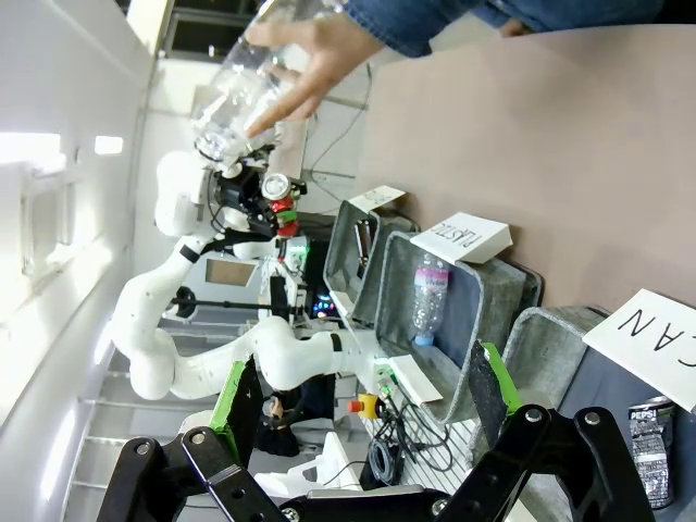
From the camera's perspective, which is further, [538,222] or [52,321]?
[52,321]

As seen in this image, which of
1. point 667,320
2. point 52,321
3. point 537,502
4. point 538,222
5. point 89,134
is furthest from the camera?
point 89,134

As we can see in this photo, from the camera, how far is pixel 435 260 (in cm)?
67.1

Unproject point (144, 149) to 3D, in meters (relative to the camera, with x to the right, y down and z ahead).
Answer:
(-2.987, -1.742, 5.085)

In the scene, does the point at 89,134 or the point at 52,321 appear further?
the point at 89,134

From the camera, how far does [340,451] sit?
1.236 metres

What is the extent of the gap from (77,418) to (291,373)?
128.27 inches

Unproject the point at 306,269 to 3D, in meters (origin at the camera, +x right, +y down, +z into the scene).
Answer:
(-0.223, 0.002, 2.074)

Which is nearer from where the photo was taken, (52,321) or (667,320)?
(667,320)

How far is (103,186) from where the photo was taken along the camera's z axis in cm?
368.6

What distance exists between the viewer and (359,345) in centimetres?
104.8

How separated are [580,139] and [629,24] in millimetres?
179

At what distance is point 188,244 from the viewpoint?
2.785 ft

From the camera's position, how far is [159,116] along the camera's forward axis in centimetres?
507.7

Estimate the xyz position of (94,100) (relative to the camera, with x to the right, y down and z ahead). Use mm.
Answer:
(-2432, -1607, 2995)

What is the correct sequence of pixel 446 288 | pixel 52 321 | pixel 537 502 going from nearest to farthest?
pixel 537 502, pixel 446 288, pixel 52 321

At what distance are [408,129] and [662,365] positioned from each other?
739mm

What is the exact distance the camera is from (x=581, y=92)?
40.8 cm

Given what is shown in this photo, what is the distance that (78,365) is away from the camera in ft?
10.240

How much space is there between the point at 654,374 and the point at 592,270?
0.639 ft

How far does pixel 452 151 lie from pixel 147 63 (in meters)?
5.570

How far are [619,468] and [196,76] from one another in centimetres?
633.1

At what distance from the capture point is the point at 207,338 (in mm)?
5142
